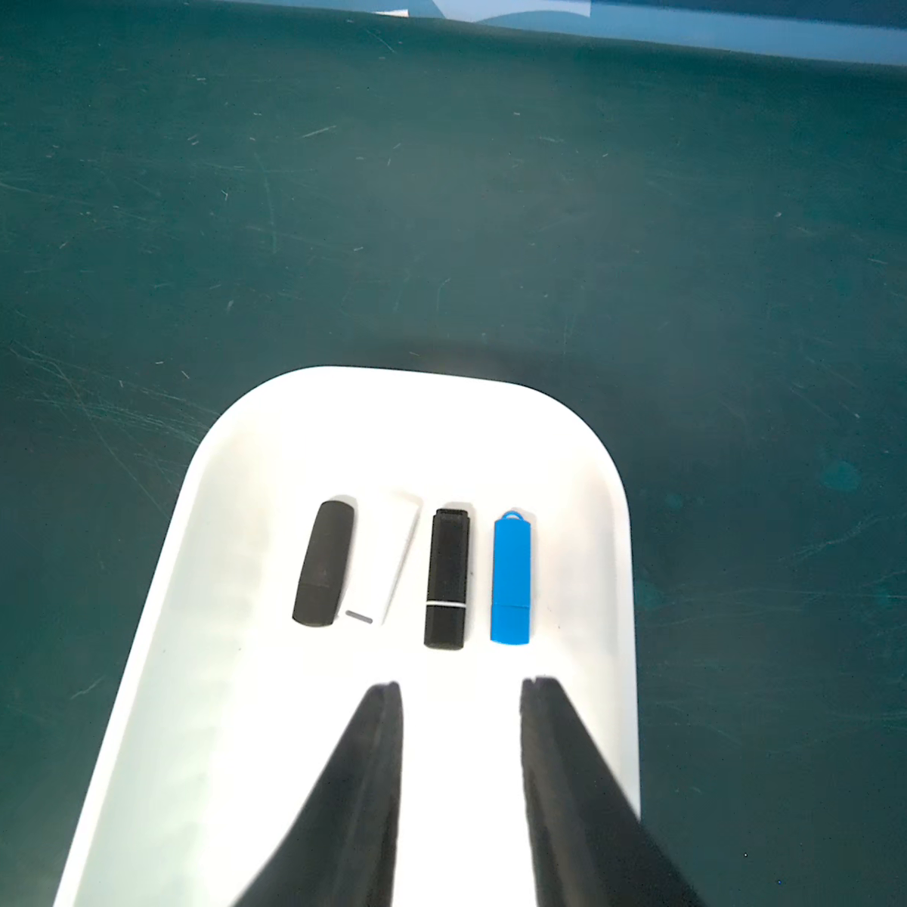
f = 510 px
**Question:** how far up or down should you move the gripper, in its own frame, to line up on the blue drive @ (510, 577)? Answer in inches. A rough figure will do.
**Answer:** In the tool frame, the vertical correction needed to align with the blue drive @ (510, 577) is 3 in down.

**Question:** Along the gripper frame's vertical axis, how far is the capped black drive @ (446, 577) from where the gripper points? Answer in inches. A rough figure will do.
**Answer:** For the arm to point straight at the capped black drive @ (446, 577), its up/down shift in the gripper's frame is 3 in down.

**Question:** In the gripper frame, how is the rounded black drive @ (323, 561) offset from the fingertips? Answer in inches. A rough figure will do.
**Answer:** You'd move 2 in left, 3 in down and 5 in forward.

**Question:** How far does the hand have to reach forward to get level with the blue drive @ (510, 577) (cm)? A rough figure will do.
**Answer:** 12 cm ahead.

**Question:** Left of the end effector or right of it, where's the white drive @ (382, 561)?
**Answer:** The white drive @ (382, 561)? left.

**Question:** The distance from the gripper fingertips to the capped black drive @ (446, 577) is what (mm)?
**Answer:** approx 141 mm

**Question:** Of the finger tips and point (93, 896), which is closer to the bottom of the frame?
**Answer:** Point (93, 896) is closer to the bottom edge than the finger tips.

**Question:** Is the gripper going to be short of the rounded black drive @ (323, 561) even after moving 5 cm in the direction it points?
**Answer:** yep

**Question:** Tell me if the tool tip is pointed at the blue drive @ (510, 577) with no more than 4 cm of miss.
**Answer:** nope

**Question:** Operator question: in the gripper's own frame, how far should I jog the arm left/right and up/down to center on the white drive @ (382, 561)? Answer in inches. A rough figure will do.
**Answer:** The alignment correction needed for the white drive @ (382, 561) in the end effector's frame is 1 in left and 3 in down.

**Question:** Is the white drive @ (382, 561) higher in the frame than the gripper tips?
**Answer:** Yep.

